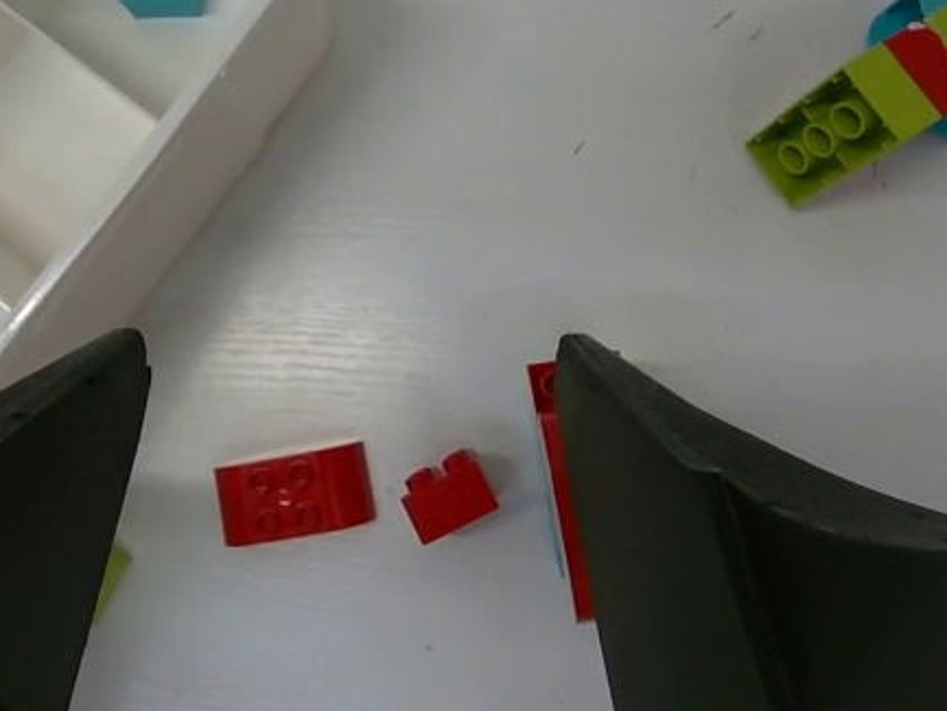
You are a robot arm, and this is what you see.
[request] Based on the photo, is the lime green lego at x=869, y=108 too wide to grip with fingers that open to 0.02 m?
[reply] yes
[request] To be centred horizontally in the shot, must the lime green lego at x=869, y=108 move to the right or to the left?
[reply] left
